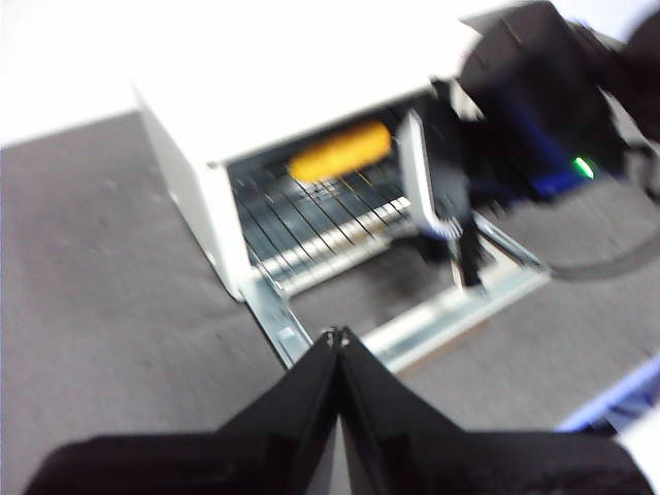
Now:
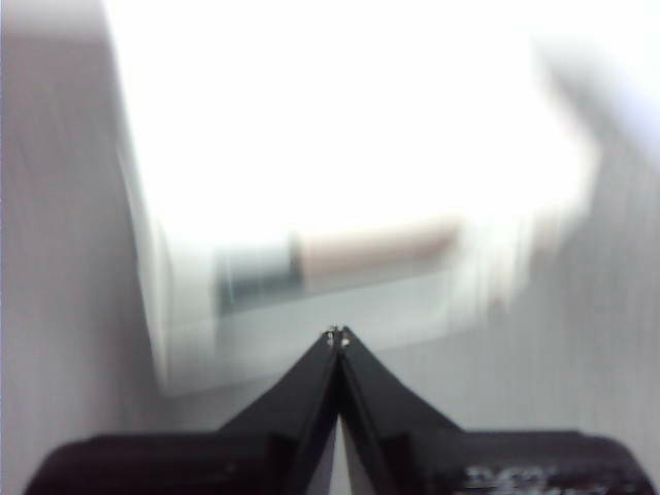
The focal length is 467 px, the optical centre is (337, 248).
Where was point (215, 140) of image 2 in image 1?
[217, 104]
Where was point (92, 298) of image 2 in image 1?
[173, 284]
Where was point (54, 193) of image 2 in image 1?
[121, 226]
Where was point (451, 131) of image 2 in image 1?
[391, 47]
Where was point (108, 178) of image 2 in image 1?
[157, 205]
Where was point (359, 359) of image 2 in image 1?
on the gripper
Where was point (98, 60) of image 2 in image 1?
[120, 130]
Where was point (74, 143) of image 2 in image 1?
[124, 190]
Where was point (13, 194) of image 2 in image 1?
[92, 236]
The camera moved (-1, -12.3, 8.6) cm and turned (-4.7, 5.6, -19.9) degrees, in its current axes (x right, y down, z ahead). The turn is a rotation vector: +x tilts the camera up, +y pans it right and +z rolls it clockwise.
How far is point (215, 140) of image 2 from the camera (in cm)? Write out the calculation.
Match in image 1: (217, 104)
Lens distortion: small
Corrected for the turn = (217, 104) rotated by (4.7, -5.6, 19.9) degrees = (230, 15)
Parallax in y = 15 − 140 = -125 px
Pixels from centre = 15 − 248 = -233 px
Depth = (focal length × move down − pixels from centre × move ahead) / parallax = (467 × (-12.3) − (-233) × 8.6) / (-125) = (-5744.1 − (-2003.8)) / (-125) = -3740.3 / (-125) = 29.9 cm
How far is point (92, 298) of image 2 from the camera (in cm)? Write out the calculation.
Match in image 1: (173, 284)
Lens distortion: small
Corrected for the turn = (173, 284) rotated by (4.7, -5.6, 19.9) degrees = (124, 179)
Parallax in y = 179 − 298 = -119 px
Pixels from centre = 179 − 248 = -69 px
Depth = (focal length × move down − pixels from centre × move ahead) / parallax = (467 × (-12.3) − (-69) × 8.6) / (-119) = (-5744.1 − (-593.4)) / (-119) = -5150.7 / (-119) = 43.3 cm
